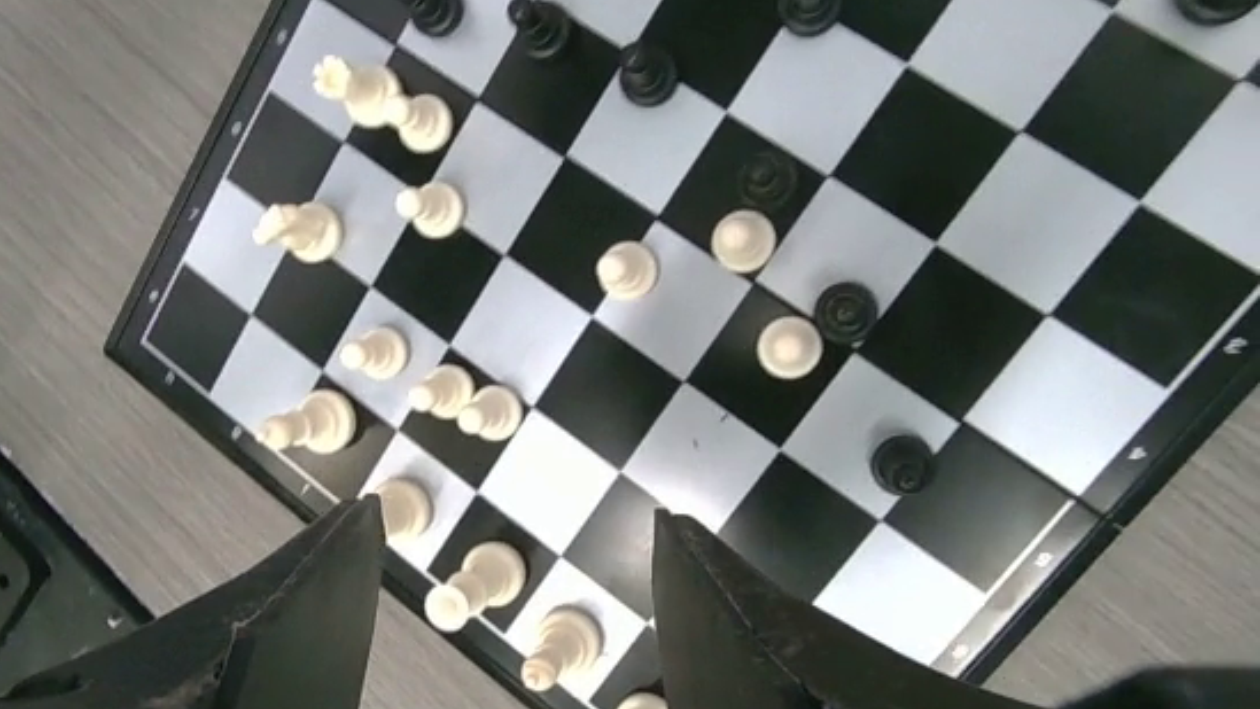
1. Is the square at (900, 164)'s center x pixel coordinate greater than the white pawn at (487, 581)'s?
Yes.
2. If this picture were rotated 180 degrees, would the square end up to the right or left of the small cream-white plastic pawn at (568, 634)?
Left.
3. In a coordinate system for this image where y increases upward, would the small cream-white plastic pawn at (568, 634) get a lower y value than the square?
Yes.
4. Would the black-and-white checkered chessboard at (1022, 145) have to move leftward in the picture to reach its centre?
Yes.
5. If the black-and-white checkered chessboard at (1022, 145) must end up exactly halfway across the photo, which way does it travel, right or left?
Left.
